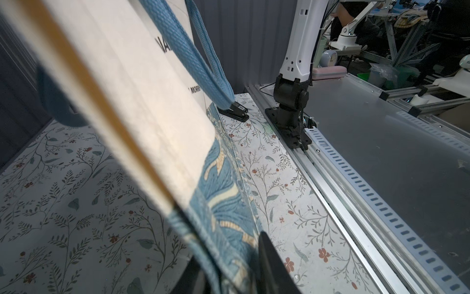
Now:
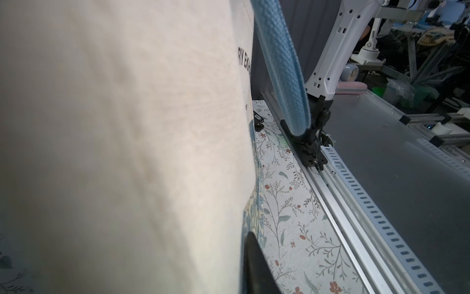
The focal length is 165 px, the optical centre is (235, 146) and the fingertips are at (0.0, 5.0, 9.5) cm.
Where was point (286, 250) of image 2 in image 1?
[276, 226]
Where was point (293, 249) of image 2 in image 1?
[282, 224]
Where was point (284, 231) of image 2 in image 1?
[272, 209]
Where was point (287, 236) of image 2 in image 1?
[276, 213]
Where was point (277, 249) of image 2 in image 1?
[267, 226]
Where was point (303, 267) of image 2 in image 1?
[292, 239]
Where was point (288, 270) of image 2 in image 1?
[278, 243]
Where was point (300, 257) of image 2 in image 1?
[289, 230]
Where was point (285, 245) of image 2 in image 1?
[274, 221]
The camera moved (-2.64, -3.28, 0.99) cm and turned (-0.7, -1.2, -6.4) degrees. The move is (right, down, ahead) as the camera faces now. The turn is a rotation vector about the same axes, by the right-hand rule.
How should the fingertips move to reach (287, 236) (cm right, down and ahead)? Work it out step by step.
Match in image 1: (276, 213)
Lens distortion: small, but non-square pixels can throw off triangulation
Estimated depth ≈ 31.8 cm
Right of the camera ≈ 10.1 cm
Down from the camera ≈ 16.2 cm
From the fingertips = (right, down, depth) − fingertips = (10.1, 16.2, 31.8) − (0.0, 5.0, 9.5) = (10.1, 11.2, 22.3) cm
Between the fingers? no
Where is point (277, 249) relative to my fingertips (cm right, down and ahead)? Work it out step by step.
Match in image 1: (267, 226)
Lens distortion: small, but non-square pixels can throw off triangulation
Estimated depth ≈ 30.1 cm
Right of the camera ≈ 7.7 cm
Down from the camera ≈ 17.6 cm
From the fingertips = (right, down, depth) − fingertips = (7.7, 17.6, 30.1) − (0.0, 5.0, 9.5) = (7.7, 12.6, 20.6) cm
Between the fingers? no
